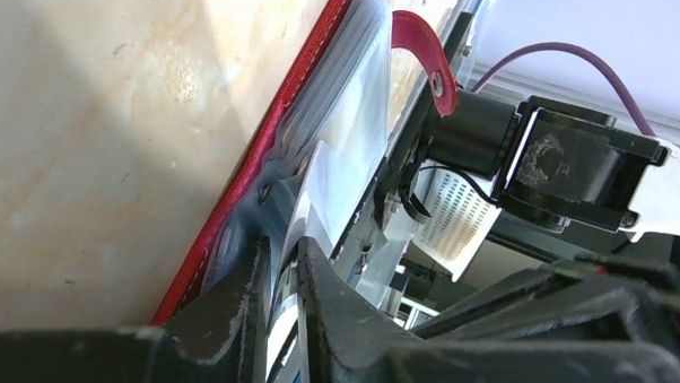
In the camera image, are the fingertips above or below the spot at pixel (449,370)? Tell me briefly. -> In the camera image, the fingertips are above the spot at pixel (449,370).
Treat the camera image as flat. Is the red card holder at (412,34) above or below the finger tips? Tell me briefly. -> The red card holder at (412,34) appears above the finger tips in the camera image.
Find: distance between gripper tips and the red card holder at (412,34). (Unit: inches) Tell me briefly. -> The distance separating the red card holder at (412,34) from the fingertips is 4 in.
